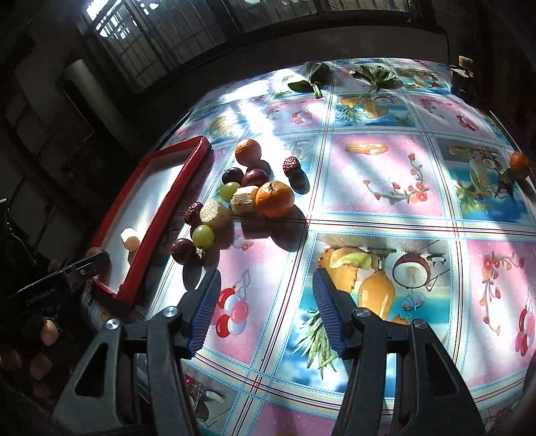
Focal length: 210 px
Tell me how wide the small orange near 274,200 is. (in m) 0.035 m
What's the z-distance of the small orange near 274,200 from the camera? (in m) 0.181 m
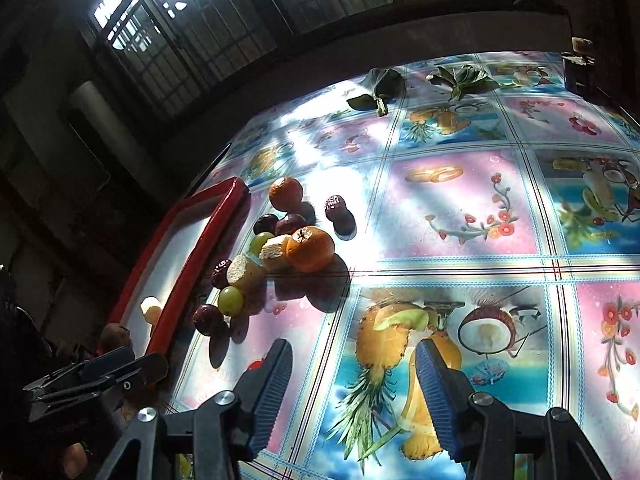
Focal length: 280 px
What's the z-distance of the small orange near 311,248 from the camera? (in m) 0.195 m
